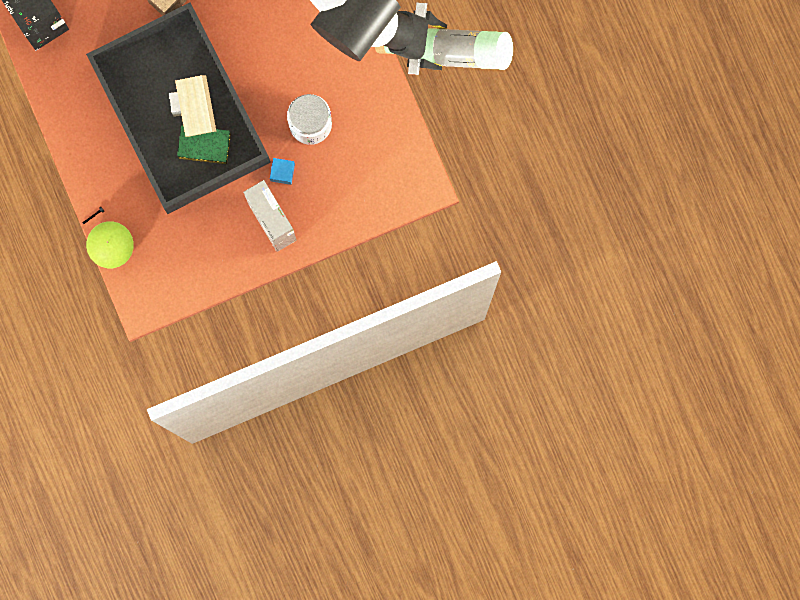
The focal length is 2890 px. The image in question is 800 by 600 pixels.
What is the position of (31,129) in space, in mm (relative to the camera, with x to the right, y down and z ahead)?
(-748, -346, 5866)

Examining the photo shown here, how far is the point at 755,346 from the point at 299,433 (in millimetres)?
935

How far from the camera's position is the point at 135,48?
502.9cm

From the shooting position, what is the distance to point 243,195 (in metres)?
5.008

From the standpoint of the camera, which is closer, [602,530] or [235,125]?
[235,125]

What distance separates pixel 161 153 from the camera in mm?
5012

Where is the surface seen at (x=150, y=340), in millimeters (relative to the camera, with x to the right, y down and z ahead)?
(-503, 82, 5827)

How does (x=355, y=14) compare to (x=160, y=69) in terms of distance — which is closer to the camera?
(x=355, y=14)

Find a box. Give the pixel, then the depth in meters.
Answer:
[270,216], 4.823 meters

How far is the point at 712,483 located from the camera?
580.1cm

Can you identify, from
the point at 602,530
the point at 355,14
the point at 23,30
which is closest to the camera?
the point at 355,14

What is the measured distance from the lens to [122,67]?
502.6 centimetres

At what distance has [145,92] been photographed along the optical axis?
5.022 metres

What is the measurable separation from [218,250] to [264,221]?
20.3 centimetres

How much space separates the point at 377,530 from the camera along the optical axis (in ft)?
19.004

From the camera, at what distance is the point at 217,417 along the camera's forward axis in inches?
212.70

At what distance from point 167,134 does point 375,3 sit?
72.5 centimetres

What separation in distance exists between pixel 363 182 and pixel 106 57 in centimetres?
49.6

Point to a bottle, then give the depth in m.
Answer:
[466, 48], 4.655 m
